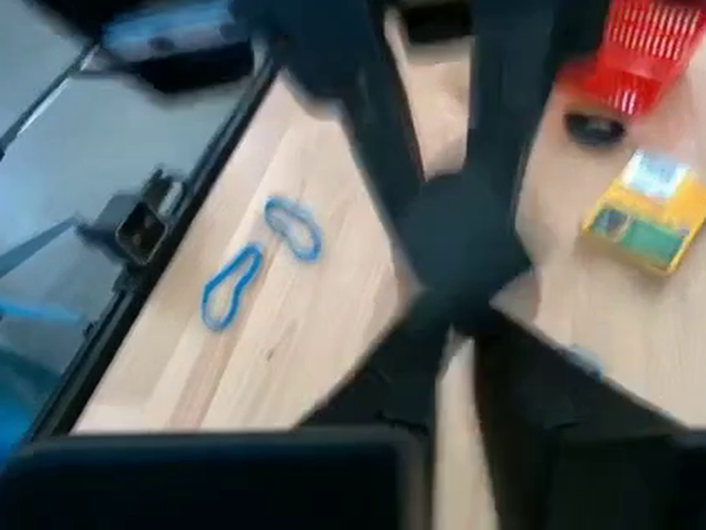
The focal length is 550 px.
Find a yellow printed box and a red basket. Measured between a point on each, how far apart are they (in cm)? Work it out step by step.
Yellow printed box: pixel (648, 218), depth ≈ 40.4 cm
Red basket: pixel (659, 20), depth ≈ 51.0 cm
Difference in the image plane ≈ 19.7 cm
Depth difference = 51.0 − 40.4 = 10.6 cm
Straight-line distance = √(difference in the image plane² + depth difference²) = √(19.7² + 10.6²) = 22.4 cm
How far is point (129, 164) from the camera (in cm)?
177.7
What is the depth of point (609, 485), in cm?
4.9
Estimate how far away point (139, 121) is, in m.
1.927
